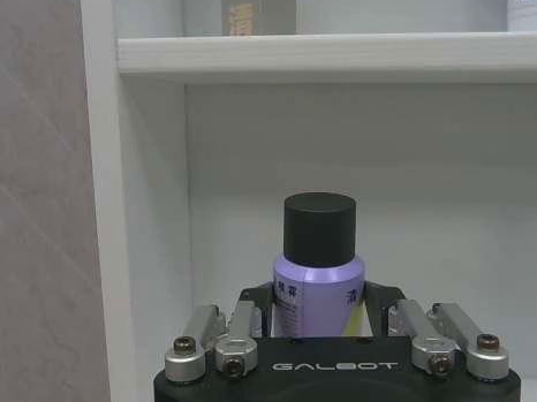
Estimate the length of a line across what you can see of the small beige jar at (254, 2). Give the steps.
Real size ≈ 4.4 cm
Edge pixels: (221, 2), (296, 2)
Size in pixels = 296 - 221 = 75 px
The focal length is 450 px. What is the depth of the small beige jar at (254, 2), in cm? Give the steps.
Depth = focal length × real size / size in pixels = 450 × 4.4 / 75 = 26.4 cm
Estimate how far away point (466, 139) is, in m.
0.305
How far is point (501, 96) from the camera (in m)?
0.297
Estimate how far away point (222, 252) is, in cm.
34.4
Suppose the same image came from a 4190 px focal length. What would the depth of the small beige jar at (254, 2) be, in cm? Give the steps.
Depth = focal length × real size / size in pixels = 4190 × 4.4 / 75 = 245.8 cm
